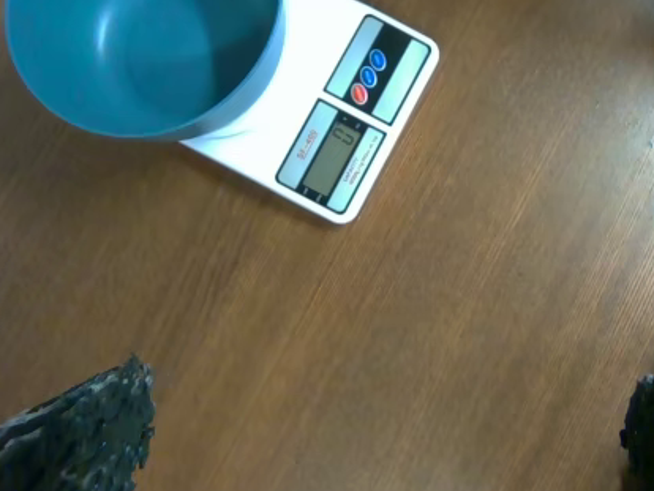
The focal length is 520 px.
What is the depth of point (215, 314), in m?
0.373
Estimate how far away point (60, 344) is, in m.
0.374
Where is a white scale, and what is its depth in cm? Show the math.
Pixel: (310, 141)
Edge pixels: (266, 186), (363, 5)
Apparent size = √((363 − 266)² + (186 − 5)²) = 205 px
Real size ≈ 15.1 cm
Distance = focal length × real size / apparent size = 520 × 15.1 / 205 = 38.3 cm
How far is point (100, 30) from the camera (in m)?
0.355
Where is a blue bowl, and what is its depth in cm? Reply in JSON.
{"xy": [146, 11], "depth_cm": 36.3}
